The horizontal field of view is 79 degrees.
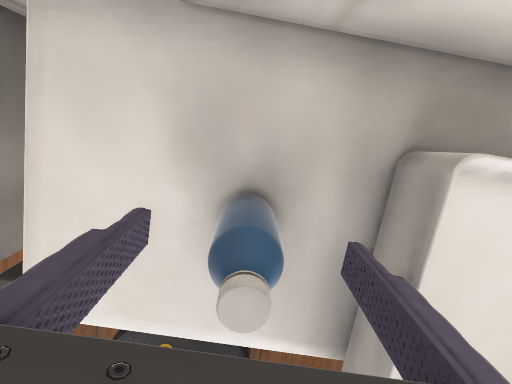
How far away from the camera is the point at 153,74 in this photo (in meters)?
0.235

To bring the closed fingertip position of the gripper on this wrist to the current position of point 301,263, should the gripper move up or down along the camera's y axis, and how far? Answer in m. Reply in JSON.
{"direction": "down", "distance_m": 0.028}

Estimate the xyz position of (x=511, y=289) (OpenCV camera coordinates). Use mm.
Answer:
(223, 85, 274)

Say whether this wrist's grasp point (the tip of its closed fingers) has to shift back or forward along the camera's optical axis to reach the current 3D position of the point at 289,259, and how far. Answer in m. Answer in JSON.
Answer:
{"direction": "forward", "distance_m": 0.063}

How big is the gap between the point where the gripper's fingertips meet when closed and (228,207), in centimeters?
3.6

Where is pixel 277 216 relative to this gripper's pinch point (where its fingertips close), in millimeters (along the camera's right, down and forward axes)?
(23, -13, 55)

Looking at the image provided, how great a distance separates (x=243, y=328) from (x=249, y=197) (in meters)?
0.119

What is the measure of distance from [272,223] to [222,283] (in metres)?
0.069

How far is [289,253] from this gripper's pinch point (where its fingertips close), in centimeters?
7.3

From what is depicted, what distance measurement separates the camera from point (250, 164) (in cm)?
25.0

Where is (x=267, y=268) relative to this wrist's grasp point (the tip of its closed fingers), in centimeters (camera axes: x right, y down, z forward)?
(1.1, 0.6, -4.7)

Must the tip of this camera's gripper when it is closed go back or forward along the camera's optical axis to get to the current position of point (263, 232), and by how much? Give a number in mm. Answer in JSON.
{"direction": "back", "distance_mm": 33}

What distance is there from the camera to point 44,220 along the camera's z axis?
0.846 feet

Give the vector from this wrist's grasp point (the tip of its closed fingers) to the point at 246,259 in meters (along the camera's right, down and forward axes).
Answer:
(0.000, 0.000, -0.050)

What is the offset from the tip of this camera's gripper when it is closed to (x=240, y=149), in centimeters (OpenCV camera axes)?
(-0.7, -6.7, 4.2)

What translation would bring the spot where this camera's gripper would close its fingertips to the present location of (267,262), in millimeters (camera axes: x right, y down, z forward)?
(11, 3, -45)

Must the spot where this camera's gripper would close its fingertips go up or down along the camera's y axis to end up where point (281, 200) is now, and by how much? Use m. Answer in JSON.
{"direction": "up", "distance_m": 0.026}

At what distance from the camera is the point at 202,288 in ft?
0.897

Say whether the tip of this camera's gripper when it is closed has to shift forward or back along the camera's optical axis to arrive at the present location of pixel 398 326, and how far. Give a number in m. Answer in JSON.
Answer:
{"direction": "back", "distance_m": 0.073}

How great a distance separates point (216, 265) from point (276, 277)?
33 mm
